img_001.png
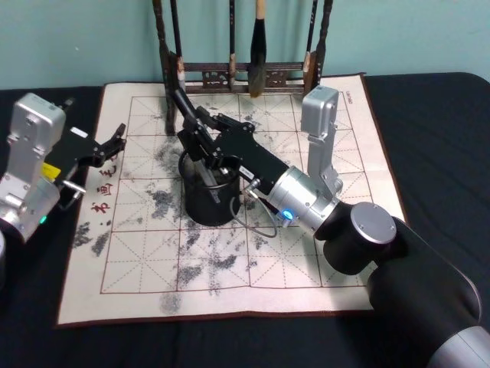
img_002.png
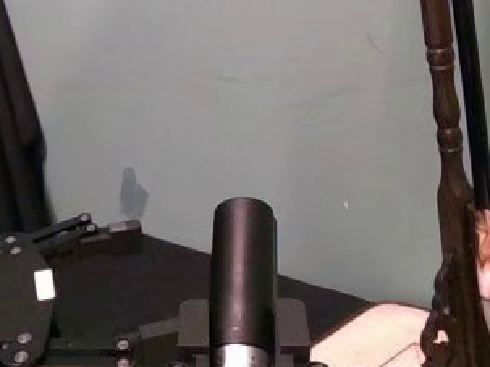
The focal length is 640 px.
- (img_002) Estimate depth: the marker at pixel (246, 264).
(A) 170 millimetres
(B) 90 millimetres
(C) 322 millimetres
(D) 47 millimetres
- A
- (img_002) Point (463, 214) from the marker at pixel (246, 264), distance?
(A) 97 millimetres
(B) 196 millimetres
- B
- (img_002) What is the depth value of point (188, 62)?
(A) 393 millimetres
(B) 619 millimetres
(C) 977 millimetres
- B
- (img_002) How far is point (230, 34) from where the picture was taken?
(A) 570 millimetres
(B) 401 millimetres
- A
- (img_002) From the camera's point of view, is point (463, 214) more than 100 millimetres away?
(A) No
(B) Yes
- B
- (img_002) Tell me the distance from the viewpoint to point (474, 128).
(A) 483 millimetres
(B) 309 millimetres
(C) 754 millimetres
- B
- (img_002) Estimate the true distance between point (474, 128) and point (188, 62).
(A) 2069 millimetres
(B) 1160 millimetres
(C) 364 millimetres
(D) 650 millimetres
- C
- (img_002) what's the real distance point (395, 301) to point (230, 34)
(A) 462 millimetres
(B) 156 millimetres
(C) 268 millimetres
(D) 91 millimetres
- C
